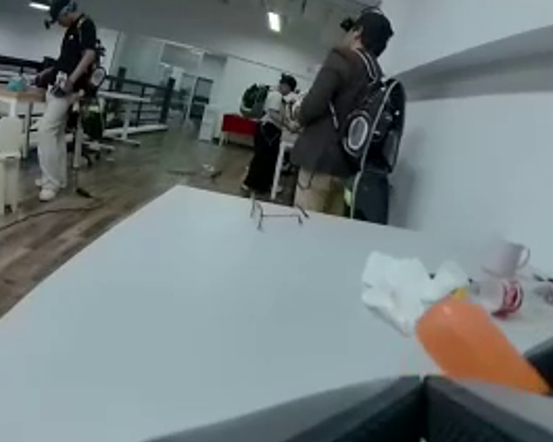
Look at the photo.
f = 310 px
Give the depth of point (278, 242) relative to the camera. Round it. Roughly 2 feet.
Give the depth of point (464, 65) relative to the camera. Round it. Roughly 4 feet.
Give the depth of point (318, 48) relative to the camera. Round it. Roughly 14 feet.
Give the depth of point (347, 61) relative to the camera. Round it. Roughly 4 feet.
